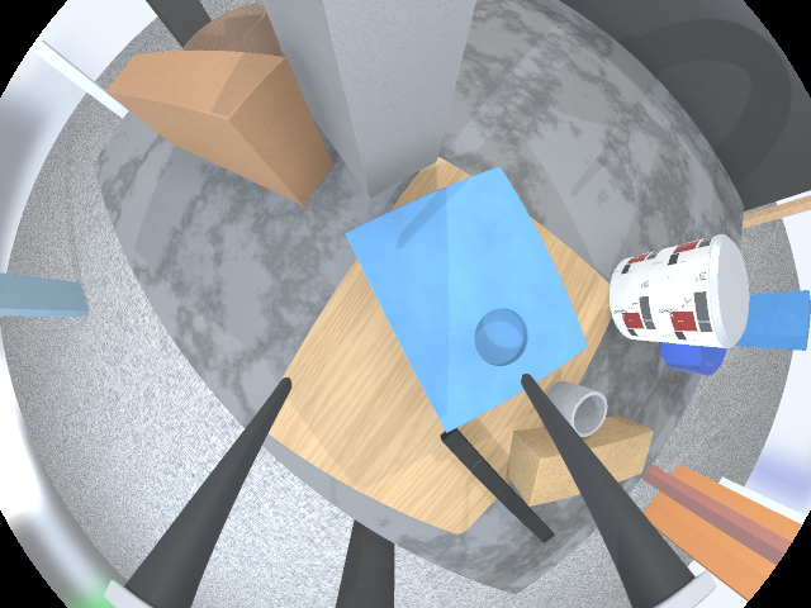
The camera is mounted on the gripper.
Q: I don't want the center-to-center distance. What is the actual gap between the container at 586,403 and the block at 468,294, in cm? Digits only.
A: 3
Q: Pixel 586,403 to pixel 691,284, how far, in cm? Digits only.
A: 12
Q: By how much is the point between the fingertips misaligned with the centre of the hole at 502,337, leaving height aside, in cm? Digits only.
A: 6
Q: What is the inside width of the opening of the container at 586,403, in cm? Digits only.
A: 3
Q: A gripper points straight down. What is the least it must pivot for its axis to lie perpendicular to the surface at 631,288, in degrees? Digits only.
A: 90
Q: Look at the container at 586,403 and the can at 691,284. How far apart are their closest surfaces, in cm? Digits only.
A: 6
